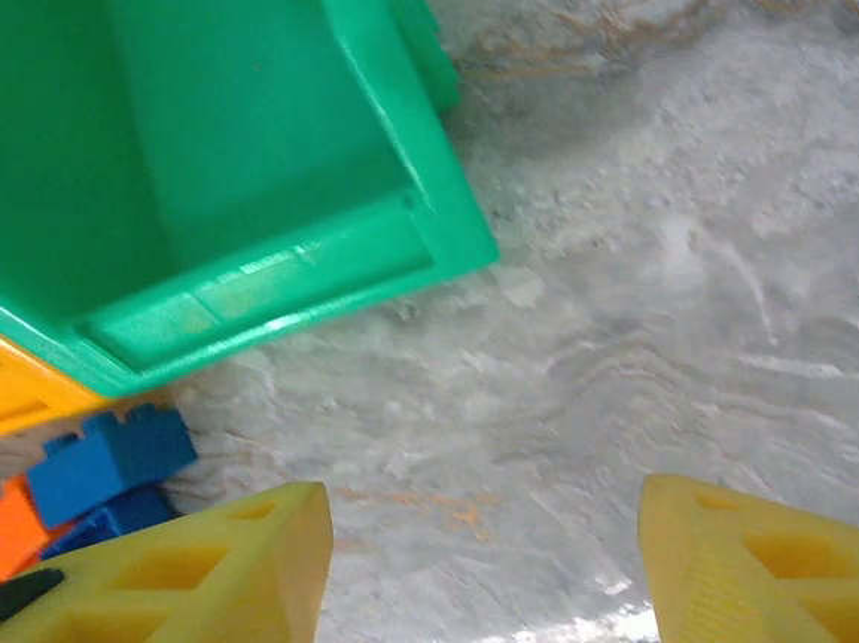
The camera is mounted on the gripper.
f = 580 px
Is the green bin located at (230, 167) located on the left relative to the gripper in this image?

Yep

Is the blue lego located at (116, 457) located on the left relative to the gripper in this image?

Yep

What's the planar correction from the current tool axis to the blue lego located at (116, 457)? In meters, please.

Left: 0.106 meters / down: 0.045 meters

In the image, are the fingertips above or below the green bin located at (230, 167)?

Below

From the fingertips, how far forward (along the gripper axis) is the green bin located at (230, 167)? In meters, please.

Around 0.120 meters

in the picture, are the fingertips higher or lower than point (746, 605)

Higher

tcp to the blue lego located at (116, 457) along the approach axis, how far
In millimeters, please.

Around 61 millimeters

